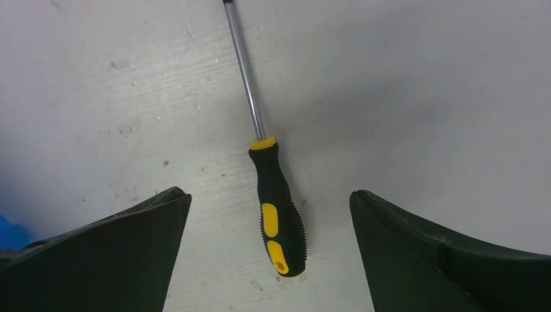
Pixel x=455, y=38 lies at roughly 170mm from the camera.
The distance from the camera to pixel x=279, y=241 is 189mm.
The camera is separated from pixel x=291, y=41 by 175mm.
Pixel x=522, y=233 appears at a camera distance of 211mm.
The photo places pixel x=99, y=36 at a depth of 179mm.
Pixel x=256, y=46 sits 177mm from the camera.
